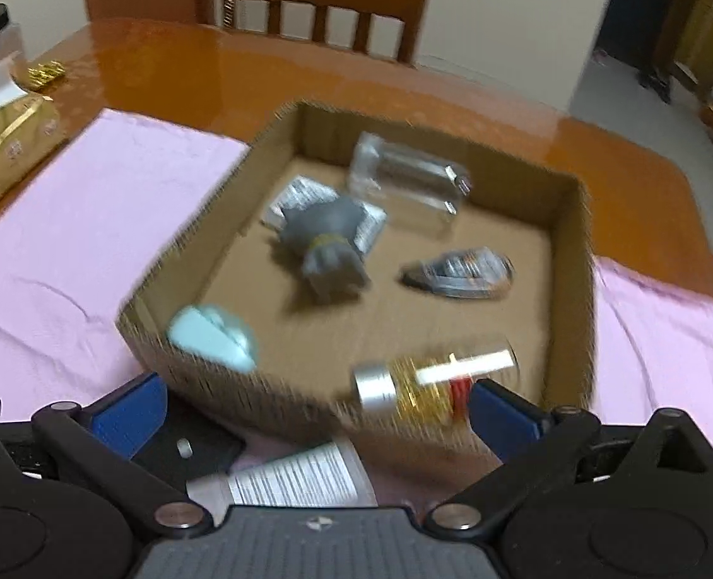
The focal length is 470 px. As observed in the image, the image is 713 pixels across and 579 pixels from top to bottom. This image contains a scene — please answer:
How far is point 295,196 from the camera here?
359 mm

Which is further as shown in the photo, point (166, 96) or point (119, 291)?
point (166, 96)

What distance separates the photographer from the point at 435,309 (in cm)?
32.5

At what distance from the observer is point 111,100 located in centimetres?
46.2

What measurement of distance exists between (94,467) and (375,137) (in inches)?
13.05

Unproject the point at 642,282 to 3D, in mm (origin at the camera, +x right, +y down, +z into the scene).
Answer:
(269, -4, 382)

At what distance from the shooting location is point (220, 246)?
1.035ft

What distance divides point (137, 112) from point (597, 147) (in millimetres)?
554

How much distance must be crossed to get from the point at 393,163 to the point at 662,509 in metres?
0.326

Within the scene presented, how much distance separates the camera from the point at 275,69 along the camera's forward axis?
526 mm

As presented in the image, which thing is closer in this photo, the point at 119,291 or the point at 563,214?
the point at 119,291

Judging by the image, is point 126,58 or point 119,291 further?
point 126,58

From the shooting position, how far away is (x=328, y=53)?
1.861ft

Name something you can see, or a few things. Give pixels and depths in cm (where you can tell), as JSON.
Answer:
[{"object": "cardboard box", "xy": [208, 380], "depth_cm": 22.9}, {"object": "silver cap", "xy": [375, 386], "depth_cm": 24.3}, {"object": "white bottle", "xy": [297, 477], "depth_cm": 20.3}, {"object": "clear jar", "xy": [408, 181]}]

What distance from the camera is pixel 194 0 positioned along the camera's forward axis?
6.051 ft

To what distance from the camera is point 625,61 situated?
2.785 meters

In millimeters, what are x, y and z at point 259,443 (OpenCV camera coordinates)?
(-57, 94, 270)

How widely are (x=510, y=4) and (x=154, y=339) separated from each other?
201.9 cm
